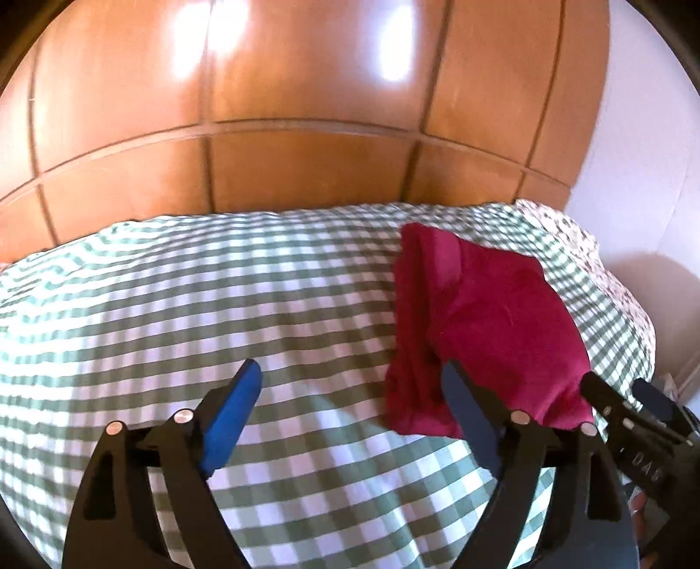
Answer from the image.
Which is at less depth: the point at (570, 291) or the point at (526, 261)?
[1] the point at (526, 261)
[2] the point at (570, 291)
1
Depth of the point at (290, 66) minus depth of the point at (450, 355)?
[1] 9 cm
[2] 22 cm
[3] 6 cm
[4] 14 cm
4
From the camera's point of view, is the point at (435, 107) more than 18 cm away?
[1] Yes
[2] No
1
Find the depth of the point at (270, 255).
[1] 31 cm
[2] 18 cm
1
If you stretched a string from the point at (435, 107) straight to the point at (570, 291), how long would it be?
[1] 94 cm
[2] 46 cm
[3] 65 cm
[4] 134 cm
2
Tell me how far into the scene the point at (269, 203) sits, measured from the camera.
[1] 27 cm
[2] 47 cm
2
